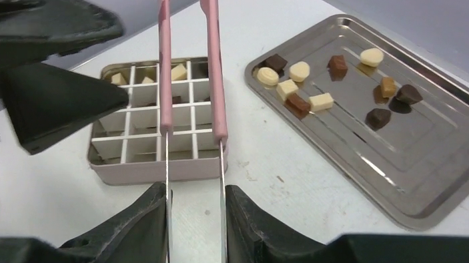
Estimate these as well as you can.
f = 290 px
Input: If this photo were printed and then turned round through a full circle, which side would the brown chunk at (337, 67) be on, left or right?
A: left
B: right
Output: B
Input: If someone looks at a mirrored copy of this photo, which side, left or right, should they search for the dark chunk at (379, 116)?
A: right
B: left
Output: B
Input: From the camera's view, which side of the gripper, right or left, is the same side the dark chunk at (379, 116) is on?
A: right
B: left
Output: A
